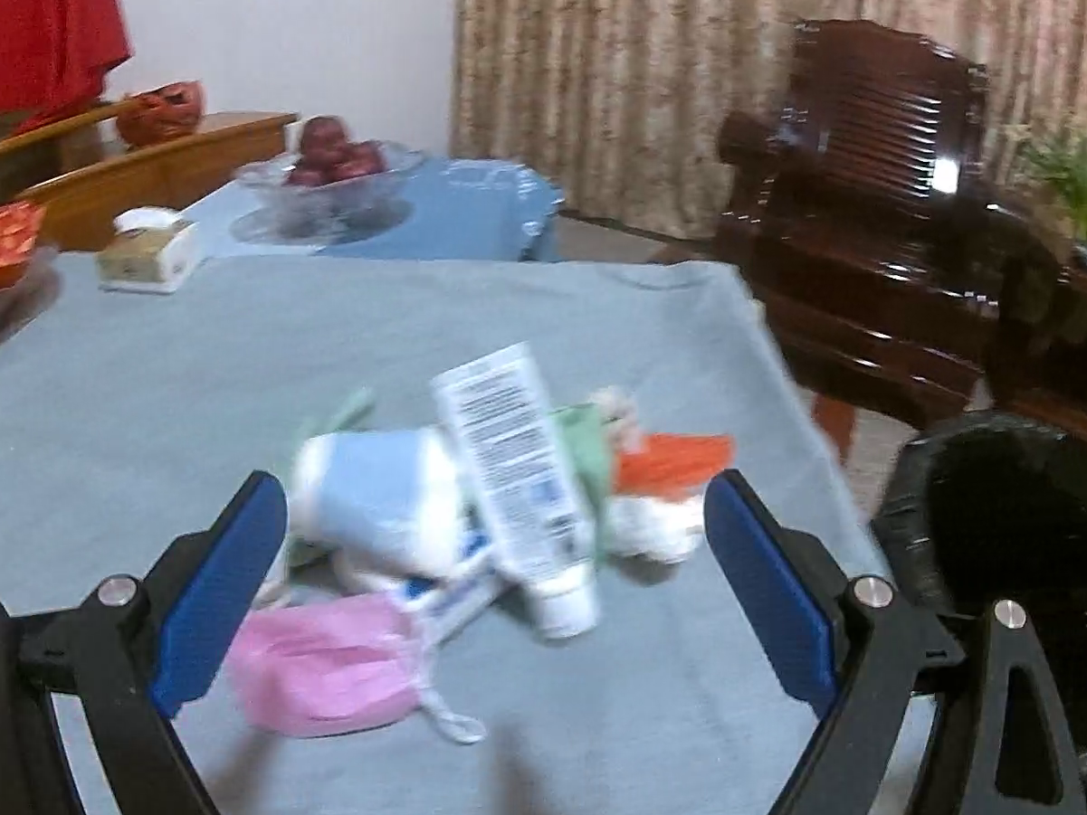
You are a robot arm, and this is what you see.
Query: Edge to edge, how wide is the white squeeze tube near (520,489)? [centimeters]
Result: Close to 4.7 centimeters.
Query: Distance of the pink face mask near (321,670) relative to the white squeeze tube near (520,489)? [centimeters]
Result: About 12.0 centimeters apart.
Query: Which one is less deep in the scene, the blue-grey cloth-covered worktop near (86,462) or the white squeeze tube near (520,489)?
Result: The white squeeze tube, by the look of it.
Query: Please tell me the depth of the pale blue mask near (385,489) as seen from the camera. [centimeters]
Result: Around 22.9 centimeters.
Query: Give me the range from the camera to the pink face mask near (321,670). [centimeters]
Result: 18.2 centimeters or so.
